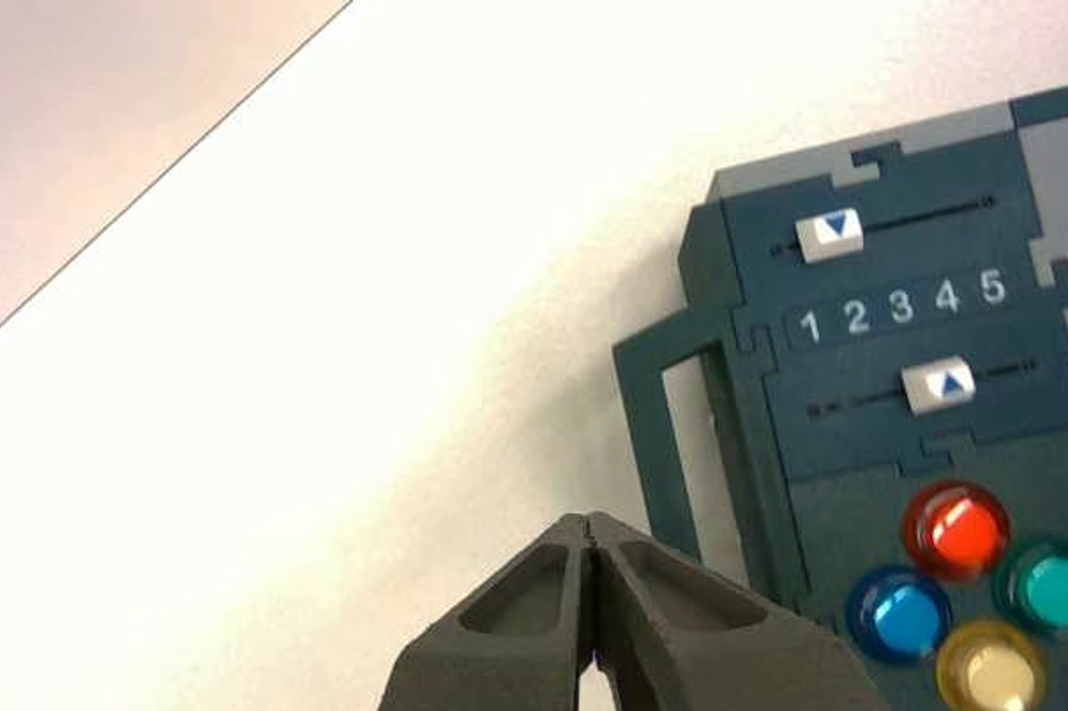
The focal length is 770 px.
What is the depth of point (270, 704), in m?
0.369
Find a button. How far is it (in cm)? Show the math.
Location: (959, 530)
Edge pixels: (902, 531), (1010, 531)
Apparent span = 1010 - 902 = 108 px
Real span: about 3.4 cm
Depth = focal length * real span / apparent span = 770 * 3.4 / 108 = 24.2 cm
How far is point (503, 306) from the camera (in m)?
0.359
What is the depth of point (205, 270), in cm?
38.0
